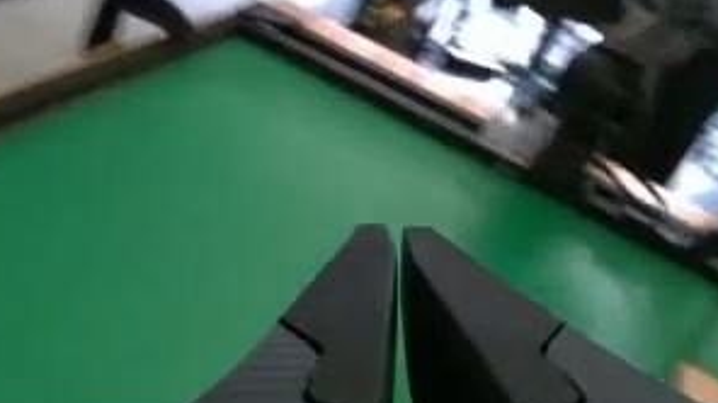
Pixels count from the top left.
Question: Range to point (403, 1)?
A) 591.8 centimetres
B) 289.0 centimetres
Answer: B

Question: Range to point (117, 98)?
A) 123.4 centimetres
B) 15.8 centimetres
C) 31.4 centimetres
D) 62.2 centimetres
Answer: D

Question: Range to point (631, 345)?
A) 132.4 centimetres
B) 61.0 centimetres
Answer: B

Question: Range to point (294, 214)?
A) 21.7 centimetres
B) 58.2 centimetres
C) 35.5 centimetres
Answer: B

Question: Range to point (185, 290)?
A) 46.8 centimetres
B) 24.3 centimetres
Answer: A

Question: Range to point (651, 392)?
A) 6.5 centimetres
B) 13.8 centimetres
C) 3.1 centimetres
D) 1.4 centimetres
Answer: A

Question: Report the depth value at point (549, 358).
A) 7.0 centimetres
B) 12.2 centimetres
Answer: A

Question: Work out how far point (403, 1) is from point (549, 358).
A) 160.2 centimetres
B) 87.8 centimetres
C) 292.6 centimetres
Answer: C

